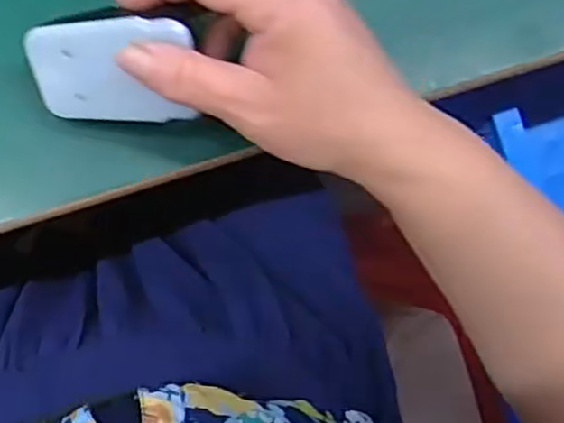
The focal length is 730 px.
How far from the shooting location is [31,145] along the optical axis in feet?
1.055

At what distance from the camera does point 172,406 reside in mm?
349

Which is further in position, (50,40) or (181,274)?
(181,274)

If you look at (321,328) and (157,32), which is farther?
(321,328)

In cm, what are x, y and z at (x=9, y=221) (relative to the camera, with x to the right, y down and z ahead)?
(-12.3, 0.5, 31.6)

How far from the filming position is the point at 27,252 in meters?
0.731

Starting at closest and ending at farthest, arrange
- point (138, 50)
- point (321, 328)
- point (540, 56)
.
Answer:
point (138, 50) → point (540, 56) → point (321, 328)

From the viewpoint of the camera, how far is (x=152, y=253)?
503 millimetres

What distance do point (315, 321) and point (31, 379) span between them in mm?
186

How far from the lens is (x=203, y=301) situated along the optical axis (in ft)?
1.528

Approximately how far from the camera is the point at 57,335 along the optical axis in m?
0.443

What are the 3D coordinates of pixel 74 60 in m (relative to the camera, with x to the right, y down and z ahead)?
(-0.084, -0.061, 0.284)

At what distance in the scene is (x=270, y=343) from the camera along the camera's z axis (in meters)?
0.450

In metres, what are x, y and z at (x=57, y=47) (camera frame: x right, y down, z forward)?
(-0.090, -0.066, 0.281)

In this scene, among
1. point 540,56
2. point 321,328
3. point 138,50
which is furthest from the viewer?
point 321,328

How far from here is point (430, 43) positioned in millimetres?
366

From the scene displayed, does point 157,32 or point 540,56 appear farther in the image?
point 540,56

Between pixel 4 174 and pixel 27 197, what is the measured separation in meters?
0.015

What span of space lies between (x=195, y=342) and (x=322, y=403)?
0.273 feet

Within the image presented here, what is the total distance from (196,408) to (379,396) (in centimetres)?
17.2

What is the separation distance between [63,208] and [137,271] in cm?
18.2

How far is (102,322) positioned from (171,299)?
47 millimetres

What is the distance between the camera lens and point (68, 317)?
468 millimetres
